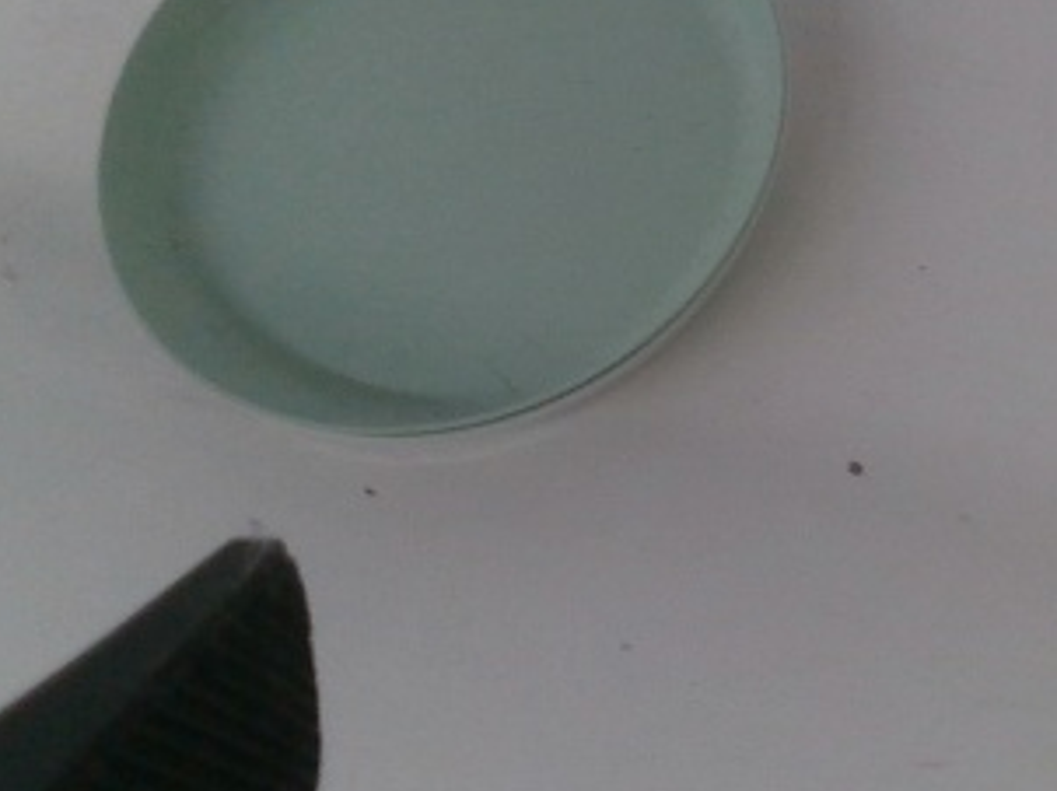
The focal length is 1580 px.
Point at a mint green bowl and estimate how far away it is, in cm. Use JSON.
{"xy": [446, 117], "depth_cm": 44.1}
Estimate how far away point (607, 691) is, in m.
0.368
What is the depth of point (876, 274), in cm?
40.4
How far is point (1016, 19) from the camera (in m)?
0.431
